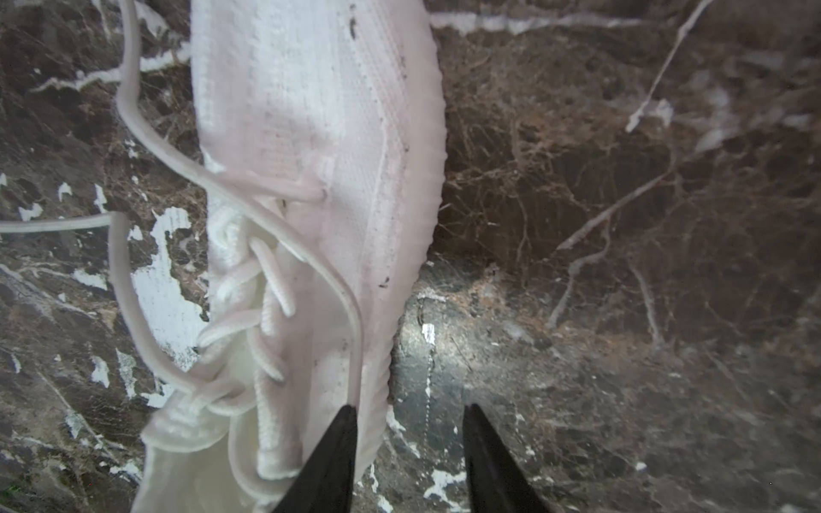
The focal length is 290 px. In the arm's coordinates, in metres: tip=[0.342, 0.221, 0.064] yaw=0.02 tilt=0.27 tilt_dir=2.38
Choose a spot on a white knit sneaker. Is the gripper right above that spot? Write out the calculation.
White knit sneaker: pixel (320, 104)
Going straight down, the gripper lands at: (427, 334)
Gap right in the picture ≈ -0.034 m
Gap up in the picture ≈ 0.094 m
Picture right, in the arm's axes = (cos(yaw), sin(yaw)) = (cos(0.02), sin(0.02)) = (1.000, 0.020)
Picture up, in the arm's axes = (-sin(yaw), cos(yaw)) = (-0.020, 1.000)
Move = gap right × picture right + gap up × picture up = -0.034 × (1.000, 0.020) + 0.094 × (-0.020, 1.000) = (-0.036, 0.093) m
Target = tip + move = (0.342, 0.221) + (-0.036, 0.093) = (0.306, 0.314) m
Length of the move = √((-0.036)² + 0.093²) = 0.100 m
Lined up (within 0.02 m)? 0.100 ≥ 0.02, so no
